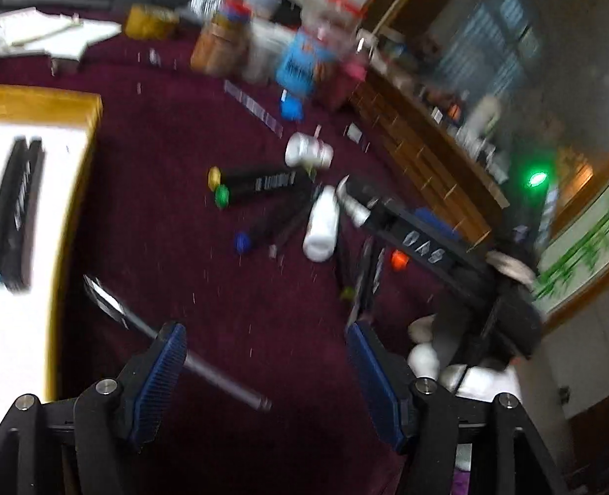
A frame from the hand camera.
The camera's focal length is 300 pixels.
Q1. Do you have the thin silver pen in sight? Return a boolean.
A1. true

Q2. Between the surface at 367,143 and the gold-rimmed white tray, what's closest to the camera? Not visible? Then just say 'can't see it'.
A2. gold-rimmed white tray

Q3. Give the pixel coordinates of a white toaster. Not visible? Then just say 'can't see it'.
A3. can't see it

